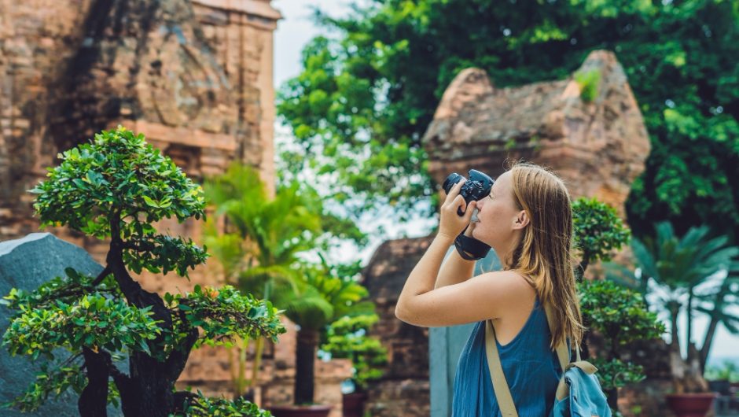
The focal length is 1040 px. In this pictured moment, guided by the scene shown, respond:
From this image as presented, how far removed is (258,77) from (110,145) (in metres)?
9.77

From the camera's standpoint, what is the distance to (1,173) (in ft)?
37.2

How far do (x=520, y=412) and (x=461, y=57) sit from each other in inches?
678

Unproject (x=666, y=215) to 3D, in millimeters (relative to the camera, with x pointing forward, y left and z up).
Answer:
(19375, -5549, -140)

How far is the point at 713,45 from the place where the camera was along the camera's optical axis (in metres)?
18.5

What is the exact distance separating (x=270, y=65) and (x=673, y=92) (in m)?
8.01

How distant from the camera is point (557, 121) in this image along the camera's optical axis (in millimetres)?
11680

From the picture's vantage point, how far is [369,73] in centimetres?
2092

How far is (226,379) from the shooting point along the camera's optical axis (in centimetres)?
1230

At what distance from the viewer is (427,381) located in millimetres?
14367

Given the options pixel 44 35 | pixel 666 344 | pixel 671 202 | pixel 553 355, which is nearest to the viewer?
pixel 553 355

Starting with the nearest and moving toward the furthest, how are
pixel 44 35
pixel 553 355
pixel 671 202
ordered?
pixel 553 355 → pixel 44 35 → pixel 671 202

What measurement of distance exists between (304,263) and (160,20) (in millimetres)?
3498

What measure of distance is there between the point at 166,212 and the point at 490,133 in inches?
319

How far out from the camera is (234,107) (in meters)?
12.3

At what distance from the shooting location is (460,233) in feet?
9.79

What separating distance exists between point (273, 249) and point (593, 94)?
416cm

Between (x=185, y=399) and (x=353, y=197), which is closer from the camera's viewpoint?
(x=185, y=399)

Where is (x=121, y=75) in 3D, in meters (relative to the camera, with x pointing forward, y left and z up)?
(11.27, 2.70, 1.45)

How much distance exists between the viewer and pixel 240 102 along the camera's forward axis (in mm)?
13836

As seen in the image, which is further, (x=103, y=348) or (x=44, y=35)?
(x=44, y=35)

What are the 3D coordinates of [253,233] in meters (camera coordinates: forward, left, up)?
(12.20, 1.36, -0.29)
